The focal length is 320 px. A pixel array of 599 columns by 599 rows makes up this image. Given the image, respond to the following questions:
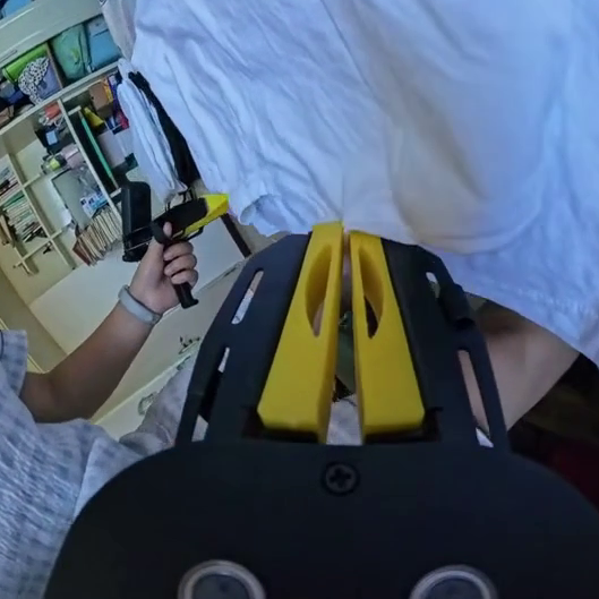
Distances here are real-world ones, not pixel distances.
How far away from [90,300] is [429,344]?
314.2 cm

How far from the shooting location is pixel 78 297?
2.524m

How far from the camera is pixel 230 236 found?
3.036m

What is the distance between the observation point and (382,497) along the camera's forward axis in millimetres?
48

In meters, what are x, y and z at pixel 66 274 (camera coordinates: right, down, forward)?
(-2.067, -0.120, 2.451)

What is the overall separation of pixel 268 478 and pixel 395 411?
29mm

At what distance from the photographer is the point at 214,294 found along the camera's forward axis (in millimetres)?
2823

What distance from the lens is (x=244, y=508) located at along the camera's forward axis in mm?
49

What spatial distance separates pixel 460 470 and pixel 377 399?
2.3cm

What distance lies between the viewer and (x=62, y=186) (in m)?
2.011

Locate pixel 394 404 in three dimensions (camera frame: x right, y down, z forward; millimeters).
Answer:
(19, 23, 65)

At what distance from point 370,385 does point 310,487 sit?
0.027 meters

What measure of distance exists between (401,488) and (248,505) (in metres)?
0.025

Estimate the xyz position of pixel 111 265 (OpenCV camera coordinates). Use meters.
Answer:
(-1.632, -0.227, 2.535)

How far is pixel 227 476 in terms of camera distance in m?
0.053

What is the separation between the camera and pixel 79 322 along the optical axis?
8.554 ft

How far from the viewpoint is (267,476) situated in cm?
5.3

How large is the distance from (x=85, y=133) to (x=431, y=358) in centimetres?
258.8
